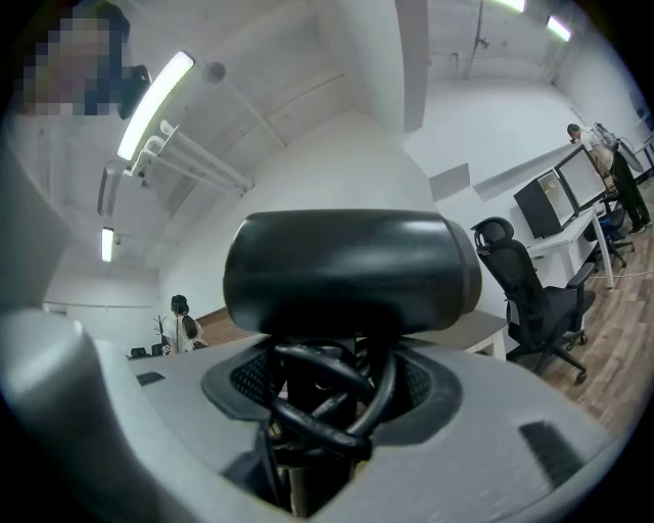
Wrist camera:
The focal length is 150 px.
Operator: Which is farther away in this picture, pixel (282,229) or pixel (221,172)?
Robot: Pixel (221,172)
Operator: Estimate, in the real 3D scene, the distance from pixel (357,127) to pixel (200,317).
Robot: Approx. 3.46 metres
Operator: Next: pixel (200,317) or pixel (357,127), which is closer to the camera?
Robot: Pixel (357,127)
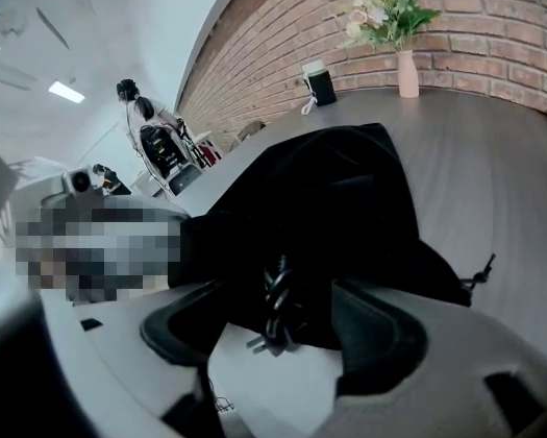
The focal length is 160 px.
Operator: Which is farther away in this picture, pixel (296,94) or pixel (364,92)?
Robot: Pixel (296,94)
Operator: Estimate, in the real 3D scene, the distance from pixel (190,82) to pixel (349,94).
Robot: Approx. 2.07 metres
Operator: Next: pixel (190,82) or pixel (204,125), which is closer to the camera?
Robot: Pixel (190,82)
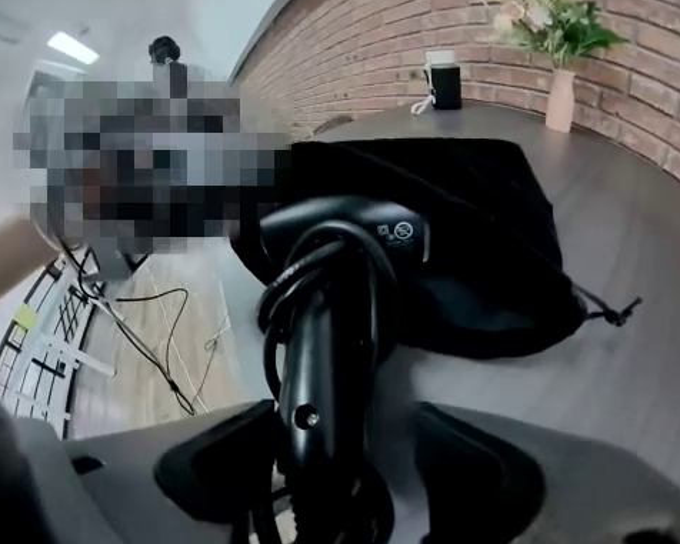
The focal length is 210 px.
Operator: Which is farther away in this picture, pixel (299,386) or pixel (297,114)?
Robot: Pixel (297,114)
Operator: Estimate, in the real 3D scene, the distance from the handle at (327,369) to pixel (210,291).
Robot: Approx. 1.81 metres
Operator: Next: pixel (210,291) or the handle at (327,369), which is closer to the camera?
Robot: The handle at (327,369)
